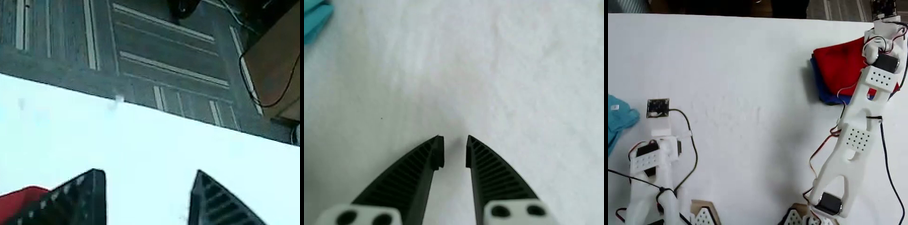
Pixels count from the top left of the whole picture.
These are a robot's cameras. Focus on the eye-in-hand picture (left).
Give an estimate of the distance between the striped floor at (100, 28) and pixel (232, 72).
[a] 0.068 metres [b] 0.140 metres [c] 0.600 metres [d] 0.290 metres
[c] 0.600 metres
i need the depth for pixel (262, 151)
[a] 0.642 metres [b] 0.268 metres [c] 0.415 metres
[c] 0.415 metres
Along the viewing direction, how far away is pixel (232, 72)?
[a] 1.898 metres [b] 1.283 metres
[a] 1.898 metres
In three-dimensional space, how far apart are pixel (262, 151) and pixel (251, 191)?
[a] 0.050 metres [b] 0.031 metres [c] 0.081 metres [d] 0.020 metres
[a] 0.050 metres
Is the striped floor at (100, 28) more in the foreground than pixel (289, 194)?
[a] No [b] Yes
[a] No
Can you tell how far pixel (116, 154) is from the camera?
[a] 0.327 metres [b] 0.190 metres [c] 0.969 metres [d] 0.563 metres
[a] 0.327 metres
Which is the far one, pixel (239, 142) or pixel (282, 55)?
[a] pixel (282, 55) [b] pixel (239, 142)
[a] pixel (282, 55)
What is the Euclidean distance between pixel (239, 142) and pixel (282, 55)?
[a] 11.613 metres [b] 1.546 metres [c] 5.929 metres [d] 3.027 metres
[b] 1.546 metres
